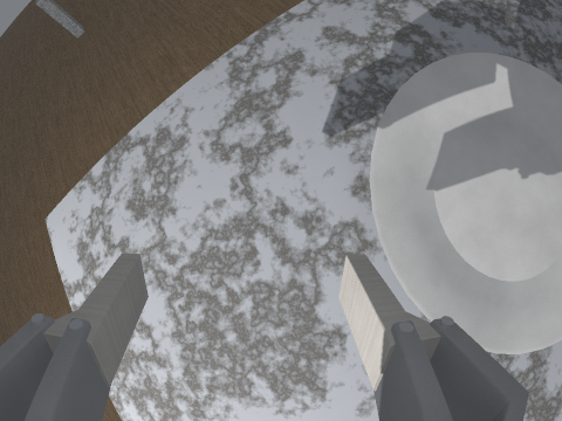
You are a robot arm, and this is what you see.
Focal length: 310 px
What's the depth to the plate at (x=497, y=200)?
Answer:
17.8cm
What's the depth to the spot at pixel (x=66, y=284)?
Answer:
25.4cm
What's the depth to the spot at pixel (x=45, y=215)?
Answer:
130.7cm
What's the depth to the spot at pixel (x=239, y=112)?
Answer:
24.4cm
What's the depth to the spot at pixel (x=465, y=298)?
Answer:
16.4cm
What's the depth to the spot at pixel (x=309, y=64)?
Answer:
23.8cm
